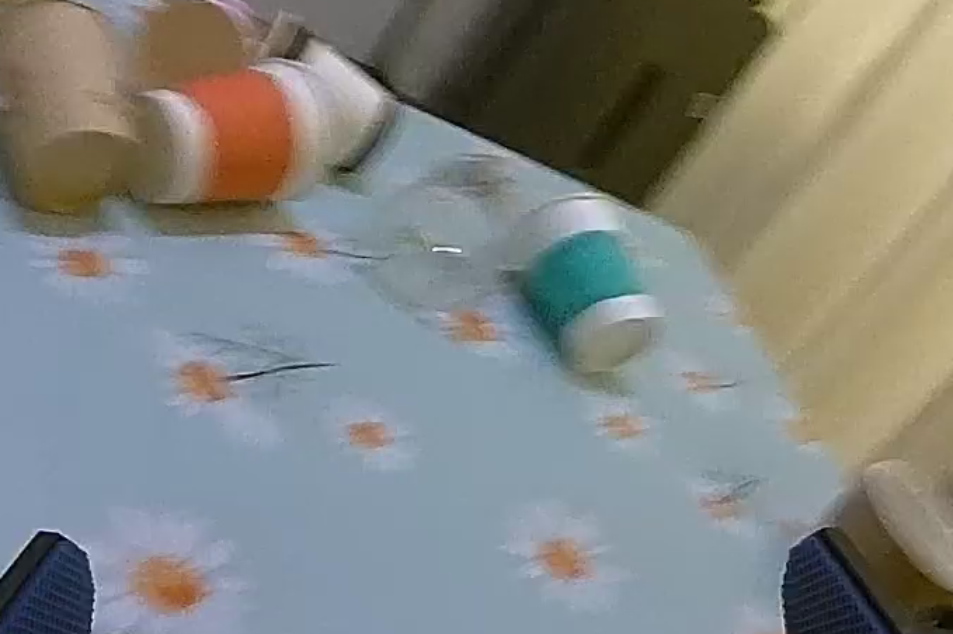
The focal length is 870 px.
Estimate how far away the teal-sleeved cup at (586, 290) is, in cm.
53.4
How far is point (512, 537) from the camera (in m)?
0.373
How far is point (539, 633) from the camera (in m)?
0.335
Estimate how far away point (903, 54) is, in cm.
121.2
